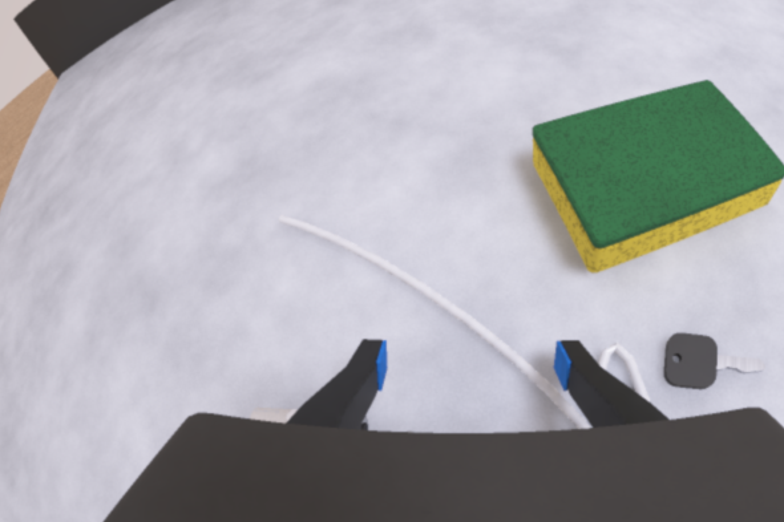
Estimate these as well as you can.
The along-axis distance from the fingertips to the sponge works out to 38 millimeters.
The displacement from the fingertips to the point at [621, 359] in the end-effector frame is 62 millimeters right, 9 millimeters down and 8 millimeters forward.
In the wrist camera view, aligning the jaws with the key takes a move of 94 millimeters right and 8 millimeters down.
The lateral offset of the sponge from the gripper fingertips is 82 millimeters right.
